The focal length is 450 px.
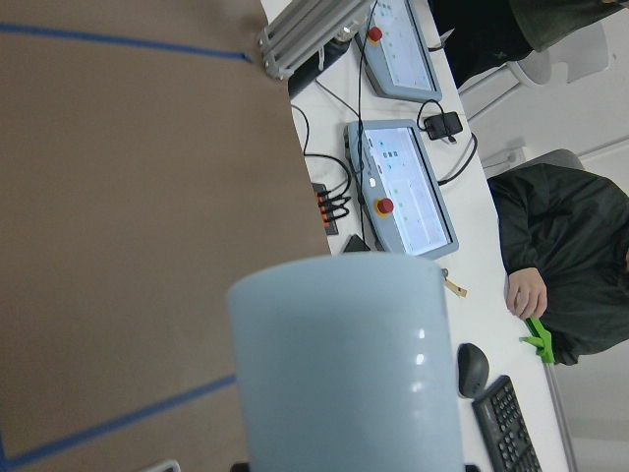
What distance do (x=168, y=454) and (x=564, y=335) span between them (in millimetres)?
1135

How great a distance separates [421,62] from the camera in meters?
1.051

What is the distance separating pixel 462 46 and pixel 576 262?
740 mm

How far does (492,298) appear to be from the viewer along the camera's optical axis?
104.1 cm

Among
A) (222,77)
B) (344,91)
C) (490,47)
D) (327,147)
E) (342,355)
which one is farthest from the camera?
(490,47)

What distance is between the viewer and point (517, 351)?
1.054 m

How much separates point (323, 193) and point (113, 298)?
15.08 inches

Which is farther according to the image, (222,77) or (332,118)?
(332,118)

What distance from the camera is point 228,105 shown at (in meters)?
0.573

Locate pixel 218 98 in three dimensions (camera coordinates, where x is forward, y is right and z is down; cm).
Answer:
(56.7, -12.1, -16.9)

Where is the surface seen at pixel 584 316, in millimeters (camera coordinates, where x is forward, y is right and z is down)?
(1180, 699, 212)

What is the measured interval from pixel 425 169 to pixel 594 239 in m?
0.544

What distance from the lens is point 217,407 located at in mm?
470

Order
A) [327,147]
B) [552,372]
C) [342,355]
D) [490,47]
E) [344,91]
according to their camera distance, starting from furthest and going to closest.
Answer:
[490,47] > [552,372] > [344,91] > [327,147] > [342,355]

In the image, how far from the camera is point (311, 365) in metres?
0.121

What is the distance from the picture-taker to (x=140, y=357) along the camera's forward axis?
434 millimetres

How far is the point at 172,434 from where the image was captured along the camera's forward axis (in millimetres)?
435

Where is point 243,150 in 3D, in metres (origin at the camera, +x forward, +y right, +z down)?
(0.570, -0.091, -0.105)

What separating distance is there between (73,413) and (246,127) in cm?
36.9

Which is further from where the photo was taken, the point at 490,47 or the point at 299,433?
the point at 490,47

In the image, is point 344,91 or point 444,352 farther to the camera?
point 344,91

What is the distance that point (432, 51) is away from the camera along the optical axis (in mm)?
1137

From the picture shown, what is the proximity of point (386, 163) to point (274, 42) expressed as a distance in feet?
1.148
